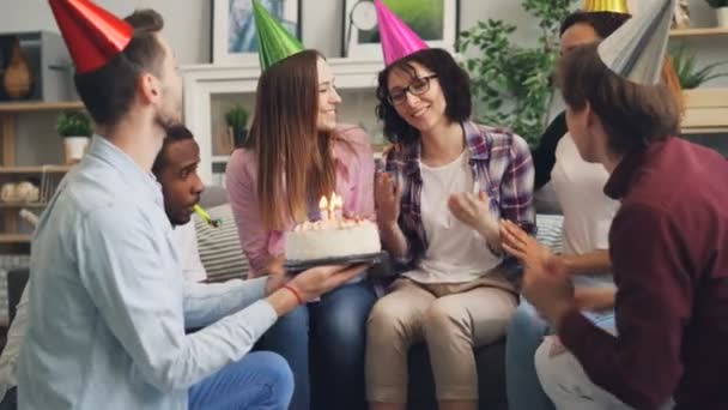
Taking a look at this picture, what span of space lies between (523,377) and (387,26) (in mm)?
1141

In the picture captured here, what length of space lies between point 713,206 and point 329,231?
33.5 inches

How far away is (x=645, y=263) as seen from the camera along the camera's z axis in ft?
4.28

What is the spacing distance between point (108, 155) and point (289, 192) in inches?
40.0

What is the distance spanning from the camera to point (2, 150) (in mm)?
4891

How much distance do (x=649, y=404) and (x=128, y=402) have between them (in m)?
0.85

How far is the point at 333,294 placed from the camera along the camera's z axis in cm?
240

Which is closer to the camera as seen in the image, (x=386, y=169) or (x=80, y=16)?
(x=80, y=16)

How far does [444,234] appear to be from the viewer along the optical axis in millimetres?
2408

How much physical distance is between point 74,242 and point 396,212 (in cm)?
114

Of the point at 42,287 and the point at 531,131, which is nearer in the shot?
the point at 42,287

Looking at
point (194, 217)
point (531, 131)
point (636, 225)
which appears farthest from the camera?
point (531, 131)

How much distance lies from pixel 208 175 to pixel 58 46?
111 cm

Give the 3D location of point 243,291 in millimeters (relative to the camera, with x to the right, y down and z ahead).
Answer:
(-278, 201, 2014)

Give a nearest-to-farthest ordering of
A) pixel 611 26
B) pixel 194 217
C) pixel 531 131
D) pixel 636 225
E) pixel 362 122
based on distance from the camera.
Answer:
pixel 636 225
pixel 611 26
pixel 194 217
pixel 531 131
pixel 362 122

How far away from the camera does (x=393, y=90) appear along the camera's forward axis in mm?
2471

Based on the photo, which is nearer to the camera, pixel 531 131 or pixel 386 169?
pixel 386 169

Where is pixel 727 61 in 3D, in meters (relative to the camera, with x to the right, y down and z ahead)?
(1.61, -0.63, 3.86)

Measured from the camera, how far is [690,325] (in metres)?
1.37

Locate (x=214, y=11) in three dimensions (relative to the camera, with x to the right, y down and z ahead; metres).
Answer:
(-0.77, -1.00, 4.51)

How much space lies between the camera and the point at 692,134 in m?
3.69

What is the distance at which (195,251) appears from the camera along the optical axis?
251cm

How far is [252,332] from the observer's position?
1610 millimetres
